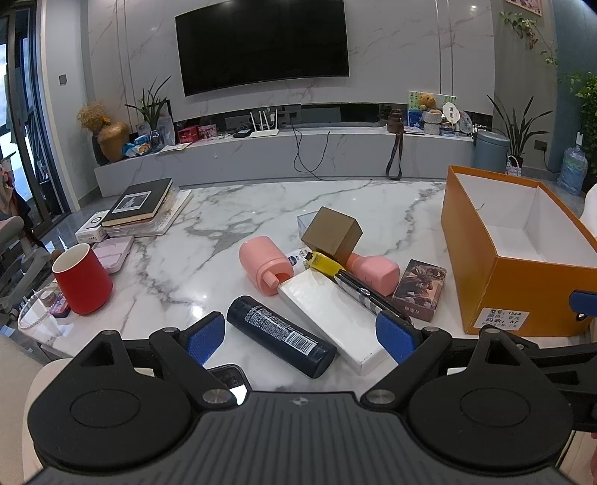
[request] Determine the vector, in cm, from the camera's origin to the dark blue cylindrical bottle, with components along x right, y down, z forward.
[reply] (-1.8, 9.0, 27.9)
